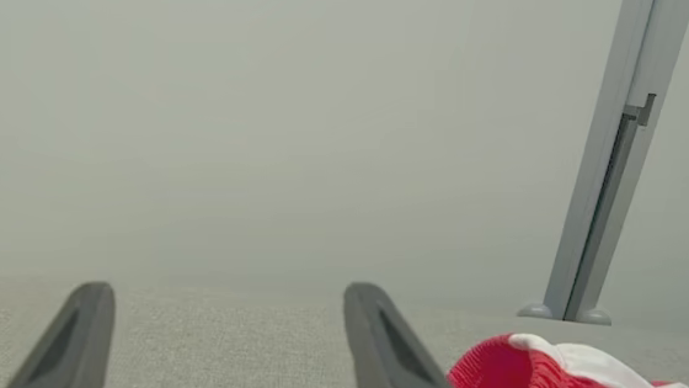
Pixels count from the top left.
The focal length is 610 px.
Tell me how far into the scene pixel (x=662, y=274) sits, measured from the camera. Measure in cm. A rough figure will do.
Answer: 79 centimetres
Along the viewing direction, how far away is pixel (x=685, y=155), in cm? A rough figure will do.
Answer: 75 centimetres
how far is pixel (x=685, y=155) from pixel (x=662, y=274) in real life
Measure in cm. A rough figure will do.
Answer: 15 centimetres
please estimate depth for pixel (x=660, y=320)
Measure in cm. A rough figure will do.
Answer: 81 centimetres
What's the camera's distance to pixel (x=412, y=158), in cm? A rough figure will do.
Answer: 75 centimetres
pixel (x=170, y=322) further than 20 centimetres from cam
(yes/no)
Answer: Yes
